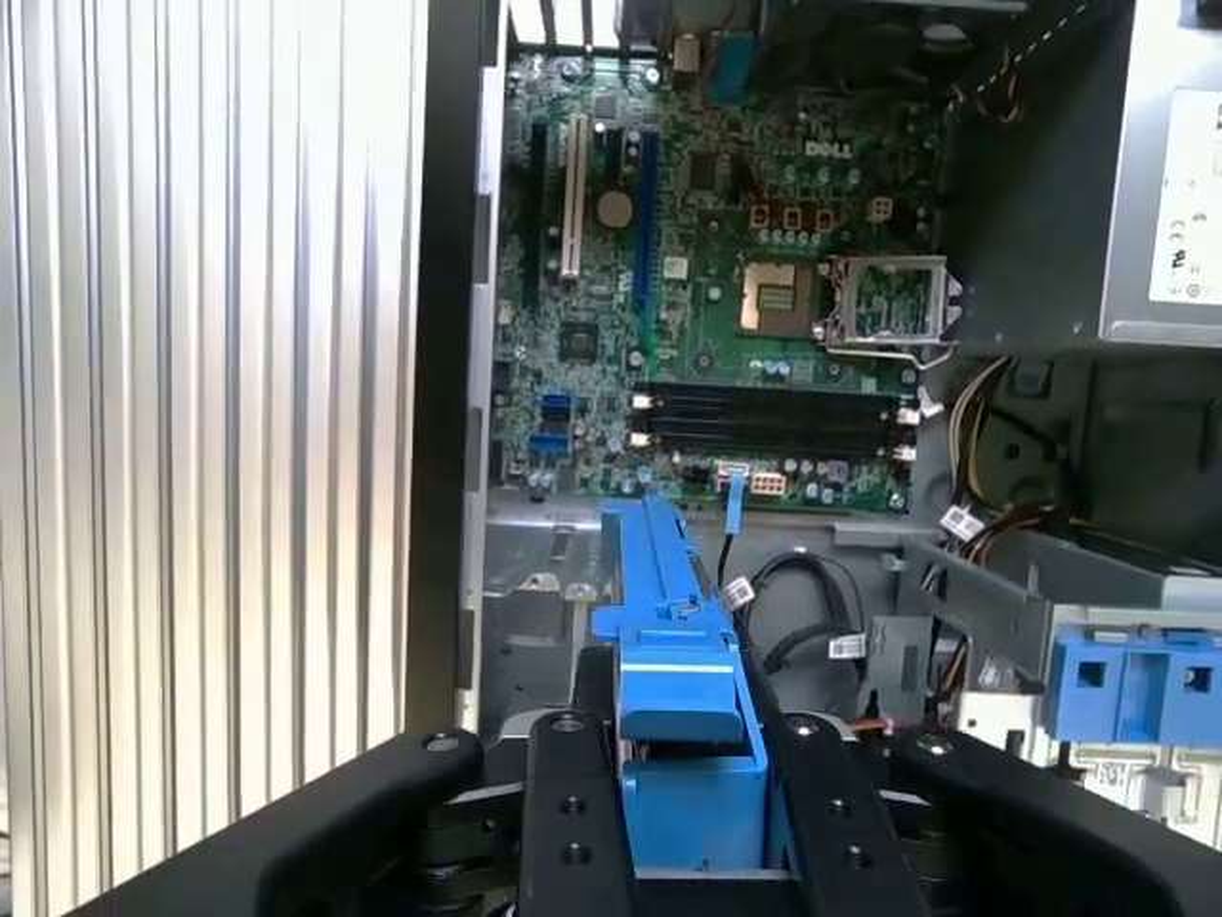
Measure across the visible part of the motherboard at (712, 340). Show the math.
Physical size ~ 24.2 cm
Edge pixels: (705, 503), (726, 49)
Apparent size = sqrt((726 - 705)**2 + (503 - 49)**2) = 454 px
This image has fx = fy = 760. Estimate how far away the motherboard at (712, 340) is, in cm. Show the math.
Depth = focal length * physical size / apparent size = 760 * 24.2 / 454 = 40.5 cm
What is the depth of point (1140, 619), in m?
0.292
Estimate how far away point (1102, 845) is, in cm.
8.8
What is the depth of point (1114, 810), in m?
0.094
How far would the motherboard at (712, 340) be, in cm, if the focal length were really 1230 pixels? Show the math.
Depth = focal length * physical size / apparent size = 1230 * 24.2 / 454 = 65.6 cm
